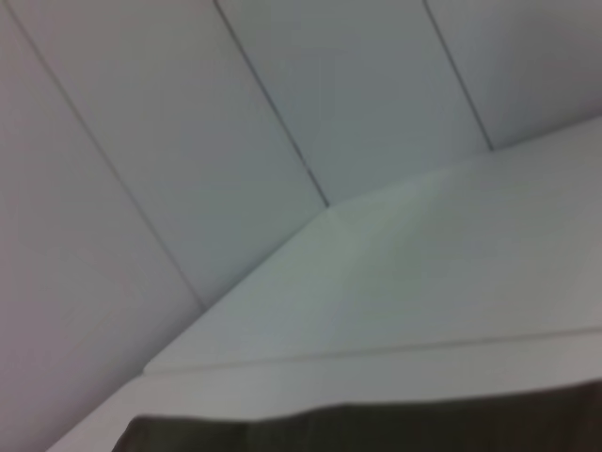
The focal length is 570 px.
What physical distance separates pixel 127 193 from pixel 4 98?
0.775 ft

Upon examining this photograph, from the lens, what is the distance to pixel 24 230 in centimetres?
87.4

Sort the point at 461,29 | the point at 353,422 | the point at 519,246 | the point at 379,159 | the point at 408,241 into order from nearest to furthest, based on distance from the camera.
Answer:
the point at 353,422, the point at 519,246, the point at 408,241, the point at 461,29, the point at 379,159

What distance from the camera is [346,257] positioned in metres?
0.910

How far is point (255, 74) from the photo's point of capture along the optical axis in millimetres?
1224

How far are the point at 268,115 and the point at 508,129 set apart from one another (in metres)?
0.500

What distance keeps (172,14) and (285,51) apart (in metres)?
0.231

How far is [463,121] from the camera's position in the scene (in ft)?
3.456

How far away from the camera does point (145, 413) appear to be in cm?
73.7

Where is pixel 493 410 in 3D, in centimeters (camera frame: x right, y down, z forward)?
(12.6, 12.4, 39.0)

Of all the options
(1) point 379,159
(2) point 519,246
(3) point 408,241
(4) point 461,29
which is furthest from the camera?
(1) point 379,159

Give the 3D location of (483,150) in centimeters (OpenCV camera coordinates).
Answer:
(32.5, -14.2, 105.9)

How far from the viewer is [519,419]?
367 millimetres

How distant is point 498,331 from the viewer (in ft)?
1.581

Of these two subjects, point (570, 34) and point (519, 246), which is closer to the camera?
point (519, 246)

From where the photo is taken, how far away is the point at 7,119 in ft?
2.906

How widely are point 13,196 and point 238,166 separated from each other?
43.4 centimetres

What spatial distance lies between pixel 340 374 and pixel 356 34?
71.8 centimetres

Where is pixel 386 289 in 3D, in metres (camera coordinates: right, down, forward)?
(0.097, 0.077, 0.701)

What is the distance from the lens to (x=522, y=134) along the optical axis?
3.300ft

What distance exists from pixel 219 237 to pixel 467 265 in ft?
1.938

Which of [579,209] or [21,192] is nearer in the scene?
[579,209]

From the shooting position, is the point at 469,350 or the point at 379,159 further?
the point at 379,159
